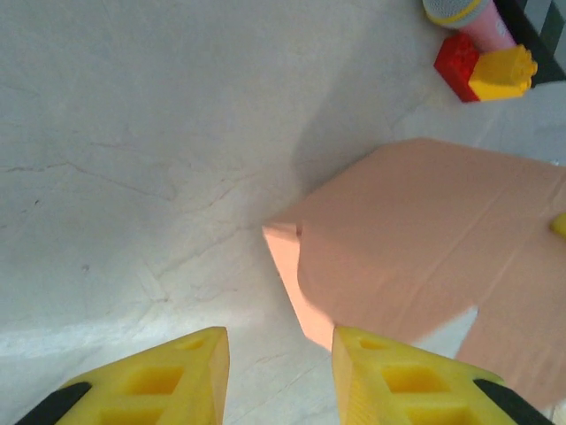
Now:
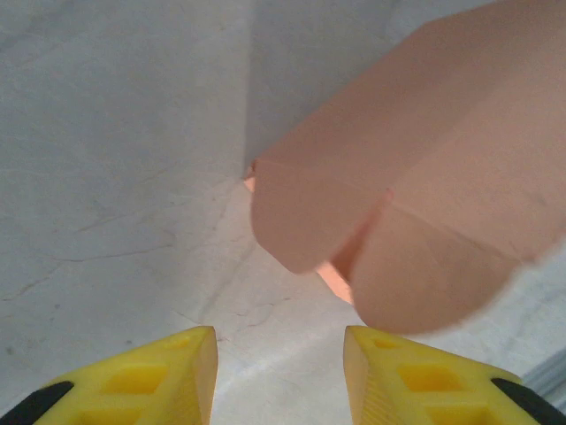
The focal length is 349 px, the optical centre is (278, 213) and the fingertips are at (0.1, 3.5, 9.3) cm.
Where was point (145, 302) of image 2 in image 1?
[121, 238]
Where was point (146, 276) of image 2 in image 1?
[134, 216]
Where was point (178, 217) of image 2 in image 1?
[188, 179]
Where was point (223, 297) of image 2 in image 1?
[186, 265]
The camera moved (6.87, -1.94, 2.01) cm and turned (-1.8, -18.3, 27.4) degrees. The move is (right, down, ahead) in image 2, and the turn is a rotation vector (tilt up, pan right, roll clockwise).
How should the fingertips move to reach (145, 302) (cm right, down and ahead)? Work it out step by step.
Same point in image 1: (121, 238)
Lens distortion: small
With the camera's turn undone = (121, 238) rotated by (1.8, 18.3, -27.4) degrees = (262, 265)
Shift in x = 262 - 145 = 117 px
Pixels from centre = 262 - 278 = -16 px
Depth = (focal length * move right - pixels from centre * move ahead) / shift = (349 * 6.87 - (-16) * 2.01) / 117 = (2397.63 - (-32.16)) / 117 = 2429.79 / 117 = 20.8 cm
Right of the camera = (x - centre x) * depth / focal length = (145 - 278) * 20.8 / 349 = -7.9 cm
Down from the camera = (y - centre y) * depth / focal length = (302 - 213) * 20.8 / 349 = 5.3 cm
From the fingertips = (right, down, depth) - fingertips = (-7.9, 5.3, 20.8) - (0.1, 3.5, 9.3) = (-8.0, 1.8, 11.5) cm
Is that point where the fingertips would close? no
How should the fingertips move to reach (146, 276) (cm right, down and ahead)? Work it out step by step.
Same point in image 1: (134, 216)
Lens distortion: small
With the camera's turn undone = (134, 216) rotated by (1.8, 18.3, -27.4) degrees = (263, 242)
Shift in x = 263 - 146 = 117 px
Pixels from centre = 263 - 278 = -15 px
Depth = (focal length * move right - pixels from centre * move ahead) / shift = (349 * 6.87 - (-15) * 2.01) / 117 = (2397.63 - (-30.15)) / 117 = 2427.78 / 117 = 20.8 cm
Right of the camera = (x - centre x) * depth / focal length = (146 - 278) * 20.8 / 349 = -7.9 cm
Down from the camera = (y - centre y) * depth / focal length = (276 - 213) * 20.8 / 349 = 3.8 cm
From the fingertips = (right, down, depth) - fingertips = (-7.9, 3.8, 20.8) - (0.1, 3.5, 9.3) = (-8.0, 0.3, 11.5) cm
Is that point where the fingertips would close? no
